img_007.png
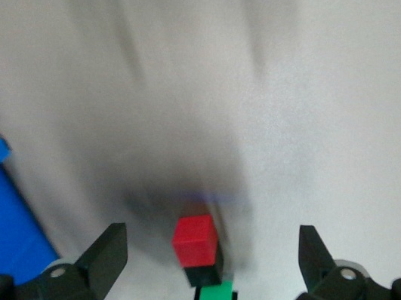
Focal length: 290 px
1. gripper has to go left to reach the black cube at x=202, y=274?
yes
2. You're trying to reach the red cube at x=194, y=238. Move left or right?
left
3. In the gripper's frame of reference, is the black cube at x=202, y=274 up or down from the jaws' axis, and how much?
72 mm down
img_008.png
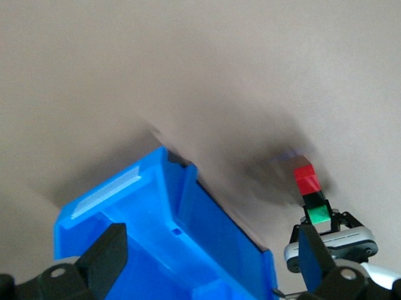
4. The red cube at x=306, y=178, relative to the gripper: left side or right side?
right
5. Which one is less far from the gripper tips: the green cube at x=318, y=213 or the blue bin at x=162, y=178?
the blue bin
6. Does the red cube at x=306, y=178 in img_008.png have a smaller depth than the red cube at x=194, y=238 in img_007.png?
no
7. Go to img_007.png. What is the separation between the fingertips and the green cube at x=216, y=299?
around 130 mm
